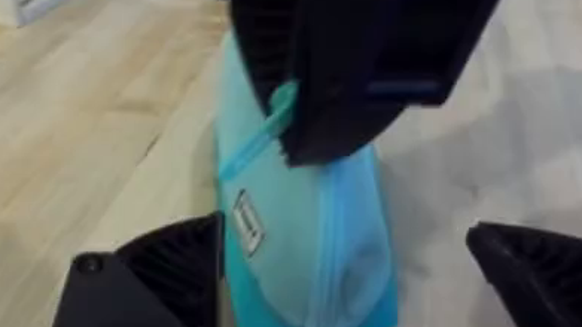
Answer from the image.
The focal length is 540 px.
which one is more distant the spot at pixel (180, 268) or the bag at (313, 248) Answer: bag at (313, 248)
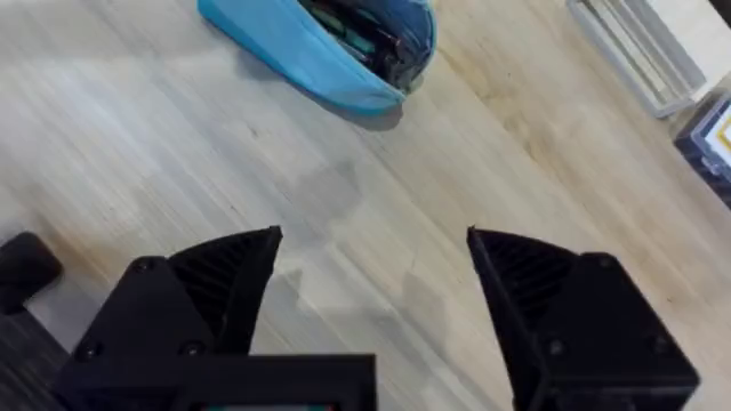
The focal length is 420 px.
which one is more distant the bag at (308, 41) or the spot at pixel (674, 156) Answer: spot at pixel (674, 156)
